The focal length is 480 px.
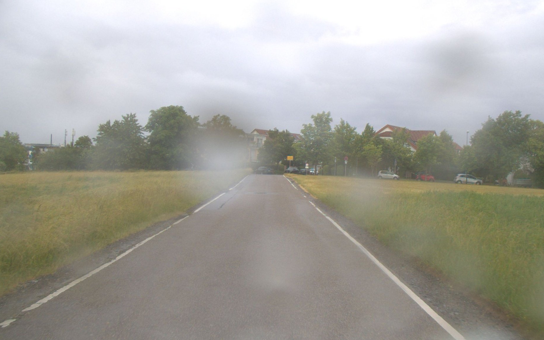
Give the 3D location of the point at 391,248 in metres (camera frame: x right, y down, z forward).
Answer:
(2.43, 1.51, 9.59)

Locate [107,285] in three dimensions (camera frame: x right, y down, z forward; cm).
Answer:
(-214, 143, 624)

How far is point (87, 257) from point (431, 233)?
21.5 ft

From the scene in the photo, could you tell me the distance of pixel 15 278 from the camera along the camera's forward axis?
629 cm

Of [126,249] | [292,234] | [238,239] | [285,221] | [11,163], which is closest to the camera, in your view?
[126,249]

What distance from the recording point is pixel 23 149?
80278 millimetres

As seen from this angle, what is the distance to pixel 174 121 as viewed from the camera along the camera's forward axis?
74576 mm

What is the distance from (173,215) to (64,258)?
7.89 metres

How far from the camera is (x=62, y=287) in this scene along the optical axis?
6.20 metres

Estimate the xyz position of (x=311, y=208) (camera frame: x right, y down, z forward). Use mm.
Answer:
(1513, 1418, 18052)

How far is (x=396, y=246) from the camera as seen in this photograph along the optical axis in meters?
9.48

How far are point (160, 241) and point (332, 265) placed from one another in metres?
3.85

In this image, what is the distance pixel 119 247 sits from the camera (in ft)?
30.1

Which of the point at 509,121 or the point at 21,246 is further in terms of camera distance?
the point at 509,121

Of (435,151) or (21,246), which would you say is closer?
(21,246)

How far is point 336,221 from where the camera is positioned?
1396 centimetres

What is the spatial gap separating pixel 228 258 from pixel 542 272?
4.62 meters

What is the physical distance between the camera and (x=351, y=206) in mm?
16853

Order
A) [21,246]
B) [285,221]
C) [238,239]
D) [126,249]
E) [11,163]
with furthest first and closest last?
[11,163] > [285,221] > [238,239] > [126,249] > [21,246]

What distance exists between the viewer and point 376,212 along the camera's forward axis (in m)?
14.0

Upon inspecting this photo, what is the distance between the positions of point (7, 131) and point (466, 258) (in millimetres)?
85686

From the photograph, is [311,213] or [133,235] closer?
[133,235]

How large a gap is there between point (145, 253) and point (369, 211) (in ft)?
26.7
